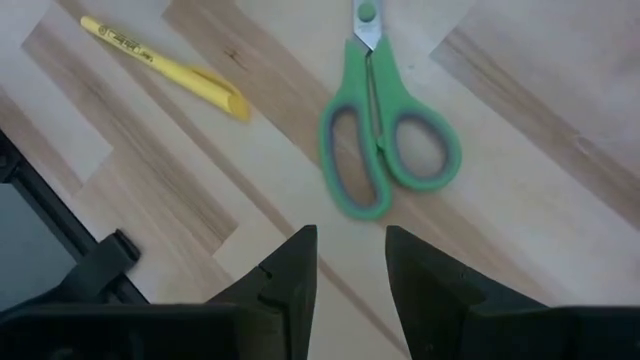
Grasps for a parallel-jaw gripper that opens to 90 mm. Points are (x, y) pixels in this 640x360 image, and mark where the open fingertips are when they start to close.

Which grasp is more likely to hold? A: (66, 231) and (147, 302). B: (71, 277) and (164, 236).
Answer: A

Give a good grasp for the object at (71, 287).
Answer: [[83, 247], [125, 292]]

